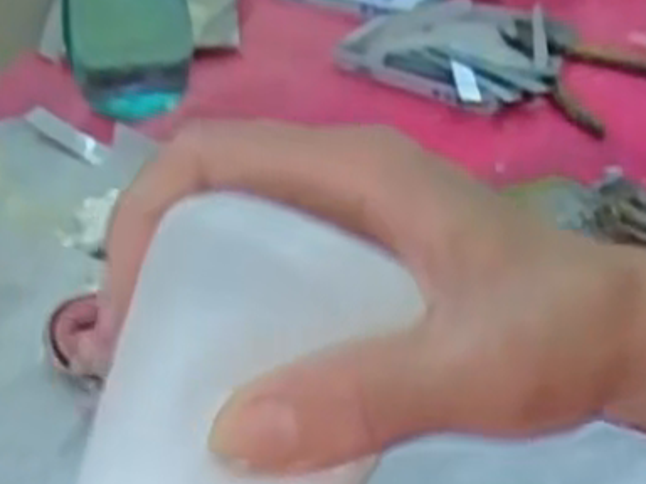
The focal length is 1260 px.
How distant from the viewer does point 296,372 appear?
0.260m

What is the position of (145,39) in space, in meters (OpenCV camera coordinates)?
(-0.116, -0.132, 0.827)

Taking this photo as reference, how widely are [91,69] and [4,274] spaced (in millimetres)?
236

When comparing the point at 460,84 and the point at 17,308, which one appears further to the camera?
the point at 460,84

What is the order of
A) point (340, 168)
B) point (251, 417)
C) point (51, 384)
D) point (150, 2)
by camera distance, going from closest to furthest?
1. point (251, 417)
2. point (340, 168)
3. point (51, 384)
4. point (150, 2)

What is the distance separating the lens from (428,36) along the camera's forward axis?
882mm

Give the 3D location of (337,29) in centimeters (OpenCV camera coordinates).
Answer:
(1.0, -15.4, 91.3)

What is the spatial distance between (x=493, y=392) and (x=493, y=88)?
22.11 inches

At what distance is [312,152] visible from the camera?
291 mm

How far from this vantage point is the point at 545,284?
0.276 m

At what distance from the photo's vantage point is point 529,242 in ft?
0.934

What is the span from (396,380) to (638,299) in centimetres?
7.1

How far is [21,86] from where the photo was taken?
0.851 metres

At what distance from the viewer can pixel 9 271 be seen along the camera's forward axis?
64.4 cm

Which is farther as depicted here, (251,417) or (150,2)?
(150,2)

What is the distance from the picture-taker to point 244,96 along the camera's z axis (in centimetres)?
84.7

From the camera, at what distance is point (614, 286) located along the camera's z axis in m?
0.292

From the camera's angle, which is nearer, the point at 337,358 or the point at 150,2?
the point at 337,358

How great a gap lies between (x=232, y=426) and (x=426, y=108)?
57.7 cm

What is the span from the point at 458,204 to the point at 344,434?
0.063m

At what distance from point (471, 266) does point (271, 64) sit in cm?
61.7

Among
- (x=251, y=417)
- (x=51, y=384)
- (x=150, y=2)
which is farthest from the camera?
(x=150, y=2)

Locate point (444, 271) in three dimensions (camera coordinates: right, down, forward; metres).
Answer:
(0.027, 0.006, 0.274)
